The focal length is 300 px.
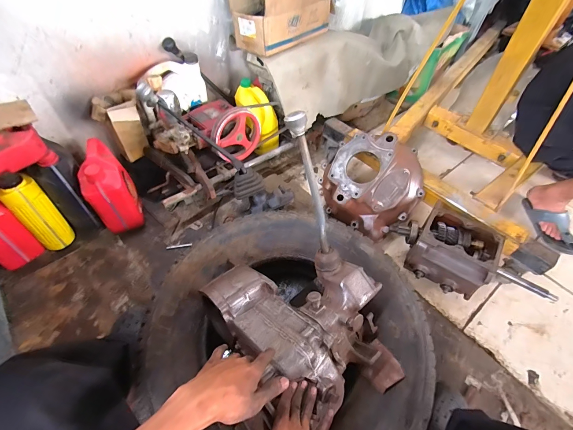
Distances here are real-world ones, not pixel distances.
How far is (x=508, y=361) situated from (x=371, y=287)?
1.766ft

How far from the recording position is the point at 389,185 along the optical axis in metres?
0.943

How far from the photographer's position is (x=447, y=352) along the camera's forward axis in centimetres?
82.8

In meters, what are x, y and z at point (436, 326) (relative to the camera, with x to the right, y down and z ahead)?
(0.443, 0.328, 0.872)

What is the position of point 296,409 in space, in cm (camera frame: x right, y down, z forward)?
(1.6, 32.1, 48.8)

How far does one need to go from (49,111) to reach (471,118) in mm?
1472

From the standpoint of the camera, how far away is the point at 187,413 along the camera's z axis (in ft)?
1.086

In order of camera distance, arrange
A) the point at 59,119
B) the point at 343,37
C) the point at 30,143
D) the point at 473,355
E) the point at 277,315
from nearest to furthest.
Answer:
the point at 277,315
the point at 30,143
the point at 473,355
the point at 59,119
the point at 343,37

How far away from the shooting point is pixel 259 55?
102.5 centimetres

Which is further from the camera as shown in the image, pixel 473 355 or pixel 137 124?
pixel 137 124

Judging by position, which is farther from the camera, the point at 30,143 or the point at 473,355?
the point at 473,355

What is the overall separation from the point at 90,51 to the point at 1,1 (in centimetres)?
19.8

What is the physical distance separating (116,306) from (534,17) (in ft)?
4.795

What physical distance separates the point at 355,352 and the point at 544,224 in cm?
98.0

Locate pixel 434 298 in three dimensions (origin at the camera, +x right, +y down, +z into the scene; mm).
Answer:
(479, 269, 960)

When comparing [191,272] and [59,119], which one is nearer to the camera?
[191,272]

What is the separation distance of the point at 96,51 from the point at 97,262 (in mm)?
648

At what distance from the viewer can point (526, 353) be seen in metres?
0.859

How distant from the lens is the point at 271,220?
881 mm

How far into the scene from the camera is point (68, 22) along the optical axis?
2.602 ft

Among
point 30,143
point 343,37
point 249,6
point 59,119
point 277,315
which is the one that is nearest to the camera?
point 277,315

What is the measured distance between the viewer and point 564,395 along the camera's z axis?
0.801 m

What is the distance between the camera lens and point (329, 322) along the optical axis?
0.599 metres
